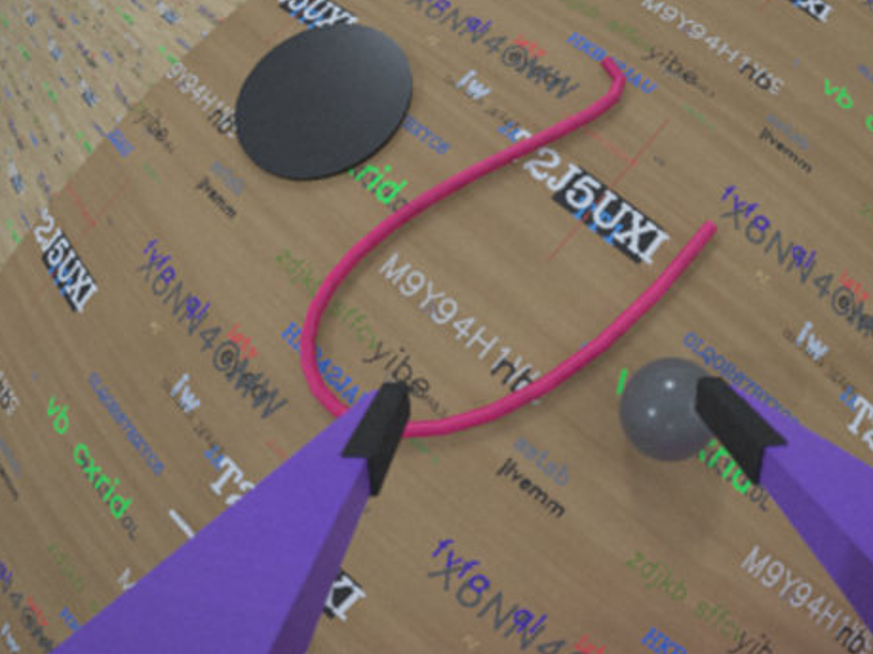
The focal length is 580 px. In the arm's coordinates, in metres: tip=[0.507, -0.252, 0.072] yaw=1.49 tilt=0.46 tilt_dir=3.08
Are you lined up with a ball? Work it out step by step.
Ball: at (664, 411)
Going straight down, the gripper lands at: (537, 420)
Gap right in the image ≈ 0.042 m
Gap up in the image ≈ -0.001 m
Image right, in the arm's axes = (cos(yaw), sin(yaw)) = (cos(1.49), sin(1.49)) = (0.081, 0.997)
Image up, in the arm's axes = (-sin(yaw), cos(yaw)) = (-0.997, 0.081)
Move = gap right × image right + gap up × image up = 0.042 × (0.081, 0.997) + (-0.001) × (-0.997, 0.081) = (0.004, 0.042) m
New position = tip + move = (0.507, -0.252) + (0.004, 0.042) = (0.511, -0.210) m
Distance to move = √(0.004² + 0.042²) = 0.042 m
Lined up (within 0.02 m)? 0.042 ≥ 0.02, so no
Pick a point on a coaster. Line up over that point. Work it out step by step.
Coaster: at (324, 101)
Going straight down, the gripper lands at: (537, 420)
Gap right in the image ≈ -0.101 m
Gap up in the image ≈ 0.149 m
Image right, in the arm's axes = (cos(yaw), sin(yaw)) = (cos(1.49), sin(1.49)) = (0.081, 0.997)
Image up, in the arm's axes = (-sin(yaw), cos(yaw)) = (-0.997, 0.081)
Move = gap right × image right + gap up × image up = -0.101 × (0.081, 0.997) + 0.149 × (-0.997, 0.081) = (-0.157, -0.089) m
New position = tip + move = (0.507, -0.252) + (-0.157, -0.089) = (0.350, -0.341) m
Distance to move = √((-0.157)² + (-0.089)²) = 0.180 m
Lined up already (within 0.02 m)? 0.180 ≥ 0.02, so no
